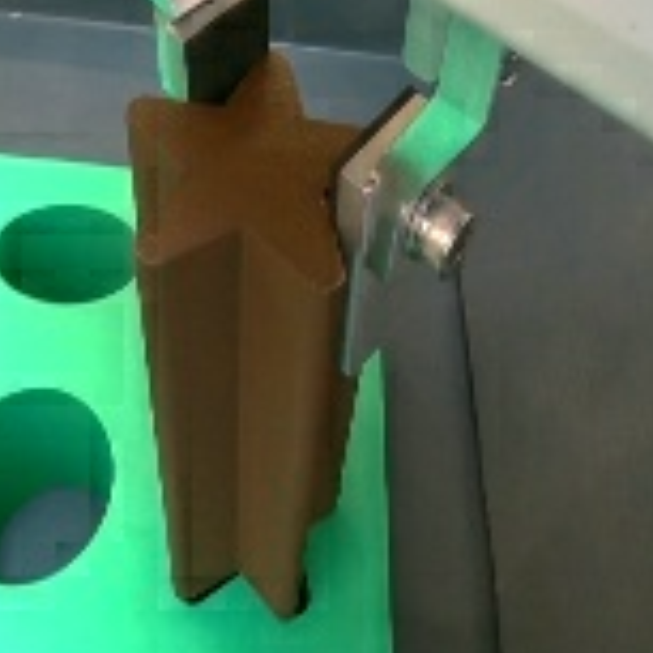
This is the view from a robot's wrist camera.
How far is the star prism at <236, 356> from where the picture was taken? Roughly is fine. 13 centimetres
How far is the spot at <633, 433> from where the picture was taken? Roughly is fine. 24 centimetres
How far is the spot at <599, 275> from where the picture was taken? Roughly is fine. 27 centimetres
